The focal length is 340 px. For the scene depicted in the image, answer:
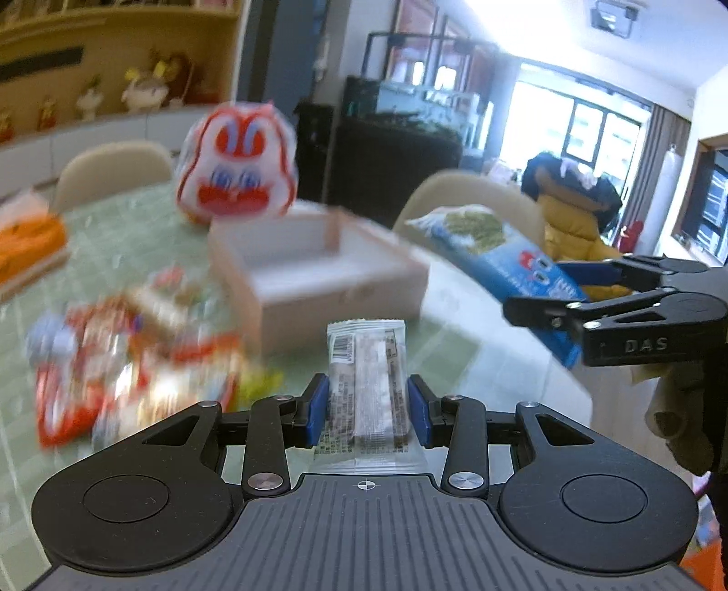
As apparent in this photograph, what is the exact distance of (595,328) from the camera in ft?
0.437

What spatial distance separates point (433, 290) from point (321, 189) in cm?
224.3

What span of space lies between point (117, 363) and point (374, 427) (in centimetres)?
22.8

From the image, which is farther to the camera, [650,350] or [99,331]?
[99,331]

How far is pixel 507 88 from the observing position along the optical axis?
10.938ft

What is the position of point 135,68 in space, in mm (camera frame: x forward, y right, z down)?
(979, -1013, -1026)

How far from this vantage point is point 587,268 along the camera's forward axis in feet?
0.720

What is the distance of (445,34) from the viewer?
8.564 ft

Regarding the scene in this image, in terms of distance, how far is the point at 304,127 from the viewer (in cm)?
228.7

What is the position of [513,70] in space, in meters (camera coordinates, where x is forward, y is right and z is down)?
(3.194, 1.826, -2.834)

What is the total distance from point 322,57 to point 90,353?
2552mm

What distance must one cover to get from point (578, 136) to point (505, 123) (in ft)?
3.288

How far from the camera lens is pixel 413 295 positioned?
1.241 ft

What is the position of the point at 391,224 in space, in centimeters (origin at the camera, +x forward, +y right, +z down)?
(232.8, 18.9, -52.7)

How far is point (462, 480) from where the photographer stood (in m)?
0.060

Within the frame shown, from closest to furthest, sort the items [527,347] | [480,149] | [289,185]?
1. [527,347]
2. [289,185]
3. [480,149]

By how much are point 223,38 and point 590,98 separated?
412.5cm

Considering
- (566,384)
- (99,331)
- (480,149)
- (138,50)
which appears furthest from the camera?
(480,149)

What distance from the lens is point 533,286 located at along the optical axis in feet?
0.642

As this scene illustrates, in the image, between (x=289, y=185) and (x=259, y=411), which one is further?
(x=289, y=185)

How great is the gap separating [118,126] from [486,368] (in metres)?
1.427

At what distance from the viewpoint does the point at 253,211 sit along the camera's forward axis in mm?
533

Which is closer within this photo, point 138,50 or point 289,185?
point 289,185
